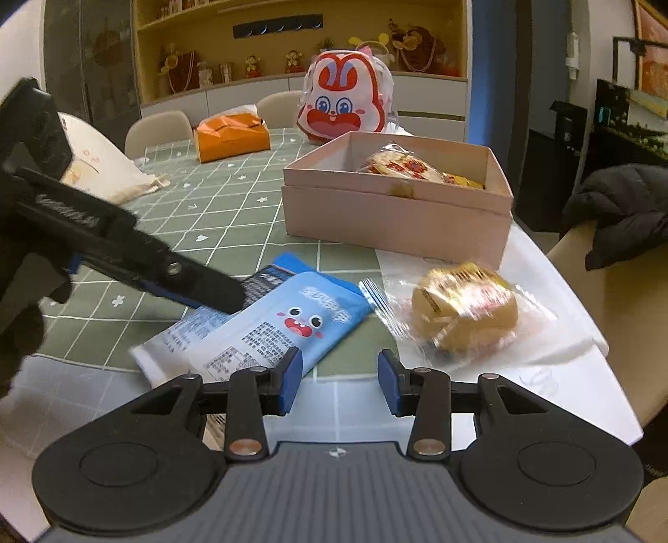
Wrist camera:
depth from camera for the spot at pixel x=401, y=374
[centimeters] The spot at pixel x=401, y=374 sits about 9.9 centimeters away.
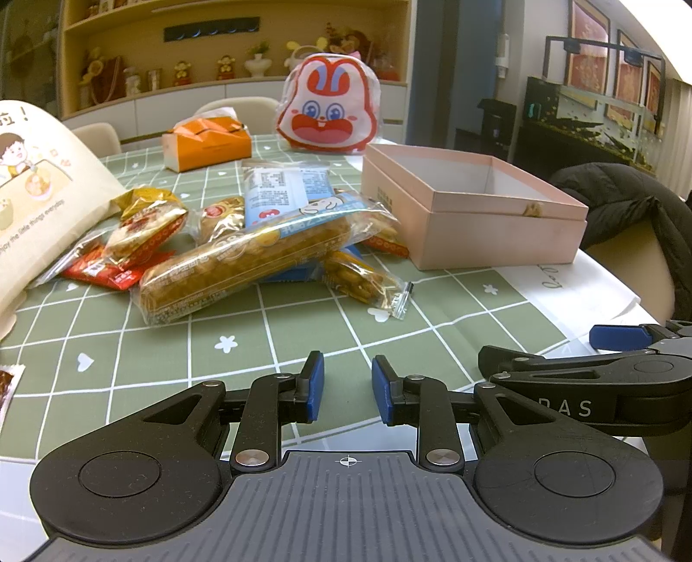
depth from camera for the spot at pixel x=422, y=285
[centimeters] The spot at pixel x=422, y=285 sits about 24.2 centimeters away.
